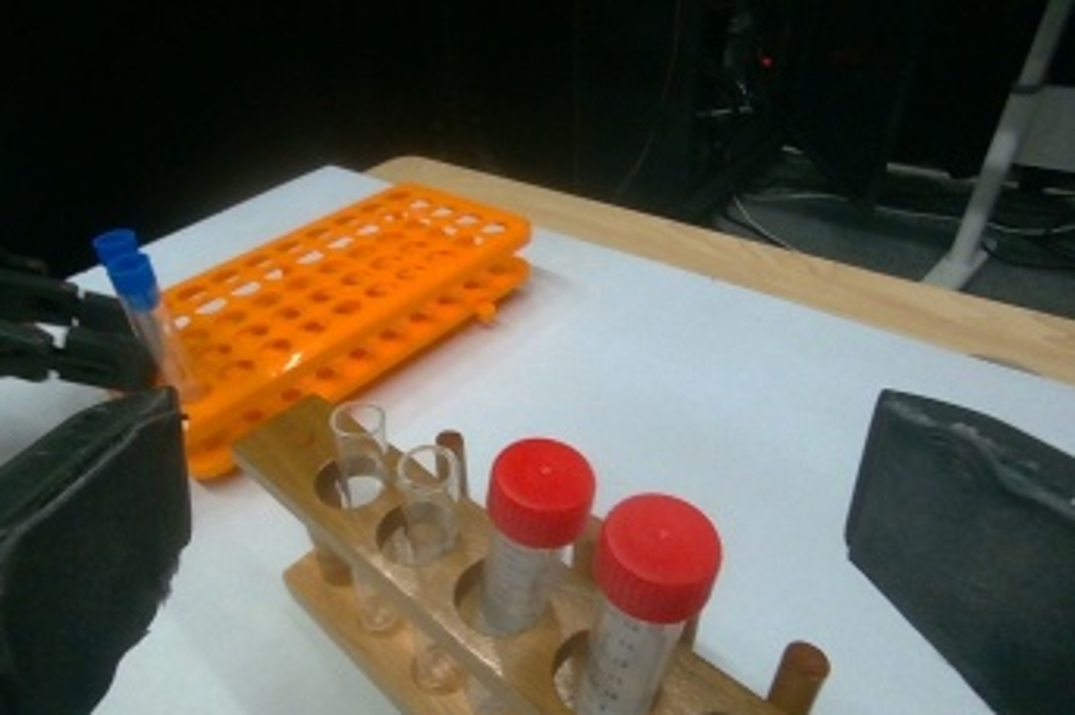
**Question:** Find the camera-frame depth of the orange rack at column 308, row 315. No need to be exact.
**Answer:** 35 centimeters

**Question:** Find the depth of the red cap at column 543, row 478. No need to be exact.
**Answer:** 13 centimeters

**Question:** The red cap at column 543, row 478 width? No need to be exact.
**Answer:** 2 centimeters

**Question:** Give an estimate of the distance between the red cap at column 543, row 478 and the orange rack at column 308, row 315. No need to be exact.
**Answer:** 24 centimeters

